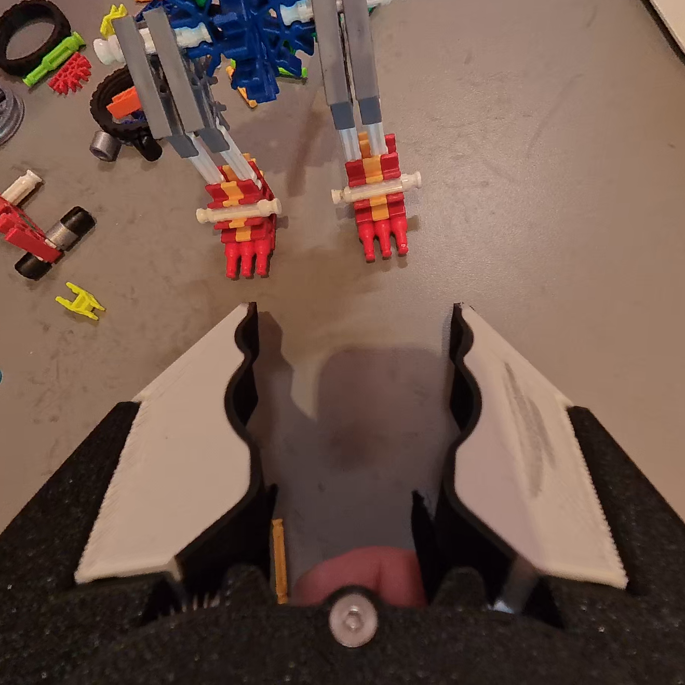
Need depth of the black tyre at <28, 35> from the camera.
It's 241 mm away.
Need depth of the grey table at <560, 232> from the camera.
It's 153 mm away.
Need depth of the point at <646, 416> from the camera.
It's 131 mm away.
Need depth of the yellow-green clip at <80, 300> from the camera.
It's 179 mm away.
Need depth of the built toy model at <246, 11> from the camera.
It's 109 mm away.
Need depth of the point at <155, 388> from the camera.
It's 97 mm away.
